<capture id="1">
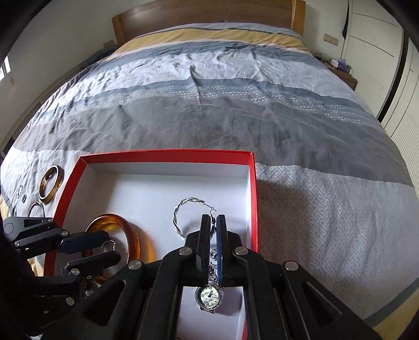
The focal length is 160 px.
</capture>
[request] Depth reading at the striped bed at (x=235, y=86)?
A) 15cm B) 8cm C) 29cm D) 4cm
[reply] C
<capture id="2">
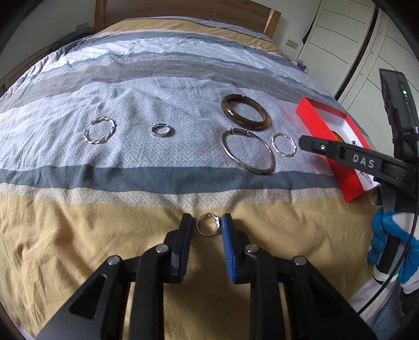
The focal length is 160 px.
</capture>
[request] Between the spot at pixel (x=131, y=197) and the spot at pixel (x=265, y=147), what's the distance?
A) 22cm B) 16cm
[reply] B
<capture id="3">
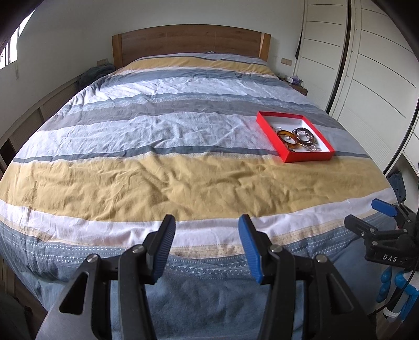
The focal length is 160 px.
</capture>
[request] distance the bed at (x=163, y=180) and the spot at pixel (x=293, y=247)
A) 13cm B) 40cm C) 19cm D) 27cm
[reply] D
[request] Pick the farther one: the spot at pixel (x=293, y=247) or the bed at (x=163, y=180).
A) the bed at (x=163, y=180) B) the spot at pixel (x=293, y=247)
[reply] A
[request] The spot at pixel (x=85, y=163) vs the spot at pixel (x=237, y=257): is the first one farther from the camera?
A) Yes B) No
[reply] A
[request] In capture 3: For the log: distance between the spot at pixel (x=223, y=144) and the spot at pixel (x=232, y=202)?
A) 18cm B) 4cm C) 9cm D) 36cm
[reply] A
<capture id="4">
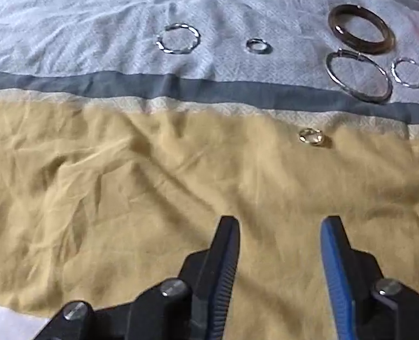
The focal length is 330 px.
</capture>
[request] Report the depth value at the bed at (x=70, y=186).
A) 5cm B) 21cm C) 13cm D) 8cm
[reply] B
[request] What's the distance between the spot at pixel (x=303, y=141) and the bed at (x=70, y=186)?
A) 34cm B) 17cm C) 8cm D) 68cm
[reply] B
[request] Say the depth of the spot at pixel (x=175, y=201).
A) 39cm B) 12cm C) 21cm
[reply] C
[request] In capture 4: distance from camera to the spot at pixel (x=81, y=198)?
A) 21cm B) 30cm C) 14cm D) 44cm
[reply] A
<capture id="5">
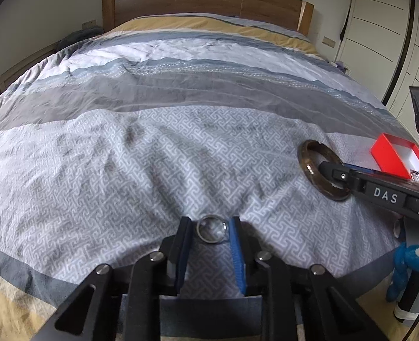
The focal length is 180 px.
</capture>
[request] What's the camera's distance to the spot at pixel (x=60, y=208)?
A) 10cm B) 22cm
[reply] A
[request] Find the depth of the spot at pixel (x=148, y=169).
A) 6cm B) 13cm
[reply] B
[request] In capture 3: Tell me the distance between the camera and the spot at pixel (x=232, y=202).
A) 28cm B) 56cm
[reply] A
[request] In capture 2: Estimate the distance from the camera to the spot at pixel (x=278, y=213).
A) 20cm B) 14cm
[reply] B
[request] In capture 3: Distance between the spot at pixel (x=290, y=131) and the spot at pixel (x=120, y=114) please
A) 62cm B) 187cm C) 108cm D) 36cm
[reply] A
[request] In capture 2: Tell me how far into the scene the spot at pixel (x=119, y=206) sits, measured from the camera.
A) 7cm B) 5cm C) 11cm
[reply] C
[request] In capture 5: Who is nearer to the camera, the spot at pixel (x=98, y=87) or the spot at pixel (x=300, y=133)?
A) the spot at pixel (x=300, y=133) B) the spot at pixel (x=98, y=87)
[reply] A
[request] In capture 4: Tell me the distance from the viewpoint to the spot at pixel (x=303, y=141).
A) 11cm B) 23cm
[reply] B
